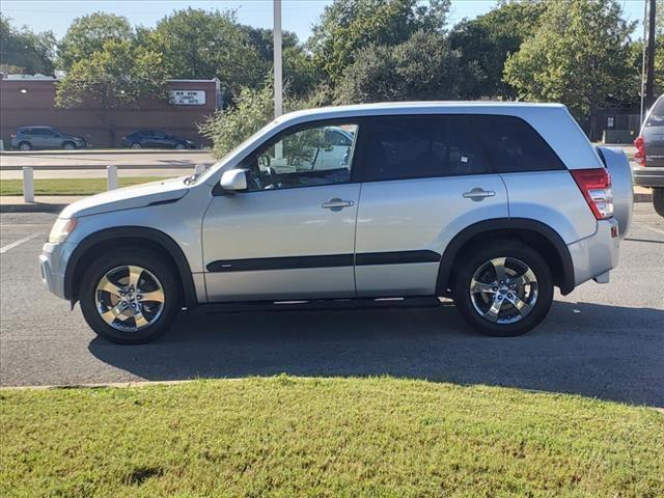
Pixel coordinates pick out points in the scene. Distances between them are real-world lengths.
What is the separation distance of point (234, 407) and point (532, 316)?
9.45 ft

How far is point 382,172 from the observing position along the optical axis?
566 centimetres

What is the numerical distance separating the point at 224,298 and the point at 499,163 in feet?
8.28

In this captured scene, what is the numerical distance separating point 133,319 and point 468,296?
9.15 feet

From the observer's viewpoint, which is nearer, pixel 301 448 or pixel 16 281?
pixel 301 448

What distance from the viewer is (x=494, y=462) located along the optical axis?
10.7 ft

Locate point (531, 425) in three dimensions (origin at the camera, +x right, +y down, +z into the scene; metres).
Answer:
(1.06, 0.94, 3.68)

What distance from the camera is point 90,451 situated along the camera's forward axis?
3445 mm

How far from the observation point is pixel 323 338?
594 cm

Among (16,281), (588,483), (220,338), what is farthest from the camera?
(16,281)

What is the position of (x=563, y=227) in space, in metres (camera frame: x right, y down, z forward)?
(1.89, -0.17, 5.64)

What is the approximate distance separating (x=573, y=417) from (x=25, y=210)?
1421 centimetres

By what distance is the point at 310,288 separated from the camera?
567 cm

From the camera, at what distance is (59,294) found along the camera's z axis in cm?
571

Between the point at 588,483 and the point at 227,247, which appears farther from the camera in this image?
the point at 227,247

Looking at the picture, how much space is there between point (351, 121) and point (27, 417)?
130 inches

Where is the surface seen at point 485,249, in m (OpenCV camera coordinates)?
(1.26, 0.00, 5.69)

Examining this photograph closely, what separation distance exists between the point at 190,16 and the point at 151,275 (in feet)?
211

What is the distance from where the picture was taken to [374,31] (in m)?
50.6

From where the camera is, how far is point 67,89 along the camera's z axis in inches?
1945

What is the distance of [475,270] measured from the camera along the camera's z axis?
225 inches

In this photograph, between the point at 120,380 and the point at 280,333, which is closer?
the point at 120,380

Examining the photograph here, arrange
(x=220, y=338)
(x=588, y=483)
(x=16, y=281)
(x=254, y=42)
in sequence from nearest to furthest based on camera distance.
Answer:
(x=588, y=483) → (x=220, y=338) → (x=16, y=281) → (x=254, y=42)
